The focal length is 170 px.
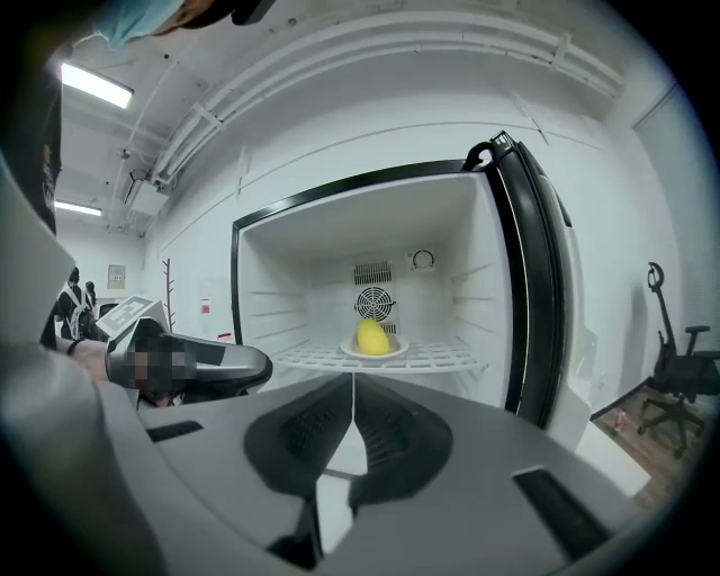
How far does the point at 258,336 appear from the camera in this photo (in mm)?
272

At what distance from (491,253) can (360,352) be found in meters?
0.23

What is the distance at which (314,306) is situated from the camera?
440 millimetres

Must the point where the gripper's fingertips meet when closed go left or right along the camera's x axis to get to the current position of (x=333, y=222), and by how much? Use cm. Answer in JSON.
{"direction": "left", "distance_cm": 2.9}

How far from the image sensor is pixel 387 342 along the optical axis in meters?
0.24

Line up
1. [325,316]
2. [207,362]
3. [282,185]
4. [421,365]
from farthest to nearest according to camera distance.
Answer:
[282,185], [325,316], [421,365], [207,362]

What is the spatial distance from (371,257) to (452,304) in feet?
0.69

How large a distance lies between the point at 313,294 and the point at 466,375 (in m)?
0.39

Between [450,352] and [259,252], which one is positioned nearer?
[450,352]

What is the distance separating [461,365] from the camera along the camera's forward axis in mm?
194

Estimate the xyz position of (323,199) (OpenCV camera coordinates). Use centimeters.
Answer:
(-4.3, -11.9, 20.8)

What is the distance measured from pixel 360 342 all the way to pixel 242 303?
0.21 metres

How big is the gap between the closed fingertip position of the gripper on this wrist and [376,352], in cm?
14.2

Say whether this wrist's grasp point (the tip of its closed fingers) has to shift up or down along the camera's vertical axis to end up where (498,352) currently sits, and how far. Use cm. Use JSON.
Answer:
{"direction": "down", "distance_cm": 2.1}

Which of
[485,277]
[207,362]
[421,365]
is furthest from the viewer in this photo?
[421,365]

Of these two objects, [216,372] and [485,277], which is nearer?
[216,372]

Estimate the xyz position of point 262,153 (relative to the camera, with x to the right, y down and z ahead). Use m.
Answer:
(-0.843, -1.227, 1.177)

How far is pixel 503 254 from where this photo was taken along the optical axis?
148mm

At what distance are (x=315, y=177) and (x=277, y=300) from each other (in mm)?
1006

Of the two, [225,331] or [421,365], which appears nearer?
[421,365]

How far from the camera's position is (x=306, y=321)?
425 mm

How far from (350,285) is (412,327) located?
17.9 centimetres

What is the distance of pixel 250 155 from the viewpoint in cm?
123.0

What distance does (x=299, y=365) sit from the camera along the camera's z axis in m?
0.26

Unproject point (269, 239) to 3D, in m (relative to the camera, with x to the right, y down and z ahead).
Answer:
(-0.157, -0.091, 0.281)

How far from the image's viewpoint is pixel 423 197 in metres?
0.20

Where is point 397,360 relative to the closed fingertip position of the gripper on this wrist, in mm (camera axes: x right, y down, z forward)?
(70, 56, 139)
